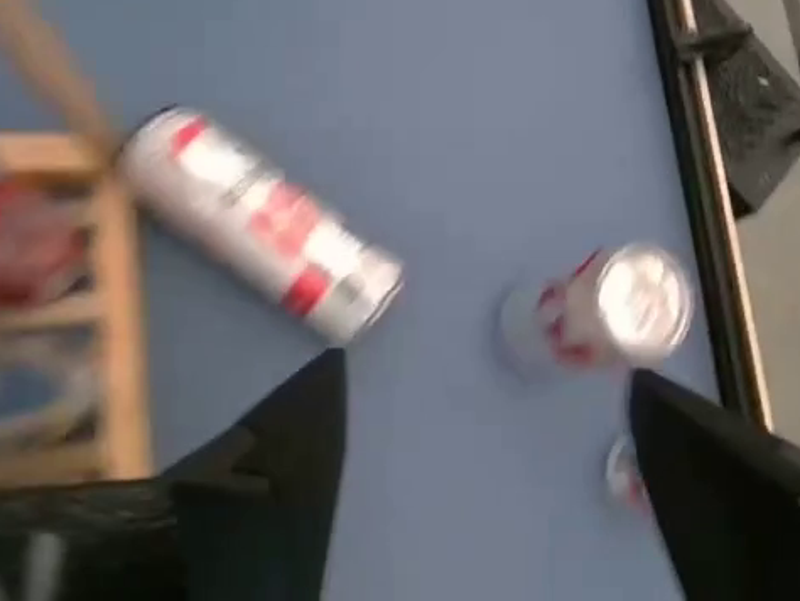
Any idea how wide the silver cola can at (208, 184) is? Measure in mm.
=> 55 mm
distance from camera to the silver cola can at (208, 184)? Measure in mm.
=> 283 mm
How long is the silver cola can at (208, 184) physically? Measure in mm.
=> 153 mm
